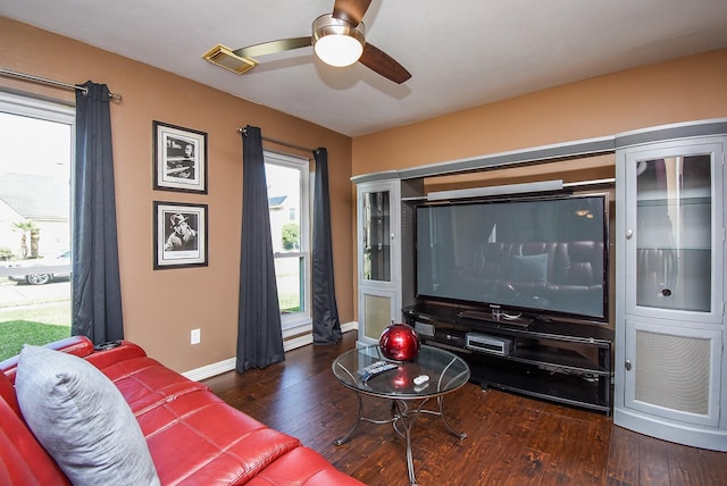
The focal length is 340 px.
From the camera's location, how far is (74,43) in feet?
7.40

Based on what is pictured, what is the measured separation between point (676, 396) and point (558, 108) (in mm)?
2285

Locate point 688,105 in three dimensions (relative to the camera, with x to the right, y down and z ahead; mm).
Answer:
(2339, -992, 2428)

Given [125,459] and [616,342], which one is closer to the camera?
[125,459]

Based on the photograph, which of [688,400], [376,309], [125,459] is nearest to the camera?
[125,459]

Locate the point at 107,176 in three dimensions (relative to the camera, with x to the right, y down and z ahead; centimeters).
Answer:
(-176, -46, 232)

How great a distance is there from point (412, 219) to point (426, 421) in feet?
6.04

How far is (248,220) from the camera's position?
311 cm

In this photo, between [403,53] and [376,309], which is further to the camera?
[376,309]

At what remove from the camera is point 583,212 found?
2418mm

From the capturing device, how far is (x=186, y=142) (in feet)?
9.21

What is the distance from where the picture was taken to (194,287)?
2855mm

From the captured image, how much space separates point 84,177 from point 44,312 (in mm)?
959

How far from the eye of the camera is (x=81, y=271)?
7.24 feet

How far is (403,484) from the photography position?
1656 millimetres

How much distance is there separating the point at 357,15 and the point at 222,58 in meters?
1.18

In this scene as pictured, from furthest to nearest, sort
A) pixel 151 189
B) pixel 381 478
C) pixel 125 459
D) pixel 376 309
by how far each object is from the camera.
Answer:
1. pixel 376 309
2. pixel 151 189
3. pixel 381 478
4. pixel 125 459

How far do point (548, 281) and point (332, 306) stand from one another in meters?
2.25

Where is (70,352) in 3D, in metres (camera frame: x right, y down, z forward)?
(-1.53, 0.57, 1.77)

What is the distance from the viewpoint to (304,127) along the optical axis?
149 inches

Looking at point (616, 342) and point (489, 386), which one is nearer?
point (616, 342)

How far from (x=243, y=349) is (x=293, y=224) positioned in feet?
4.97

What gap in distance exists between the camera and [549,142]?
9.75 ft
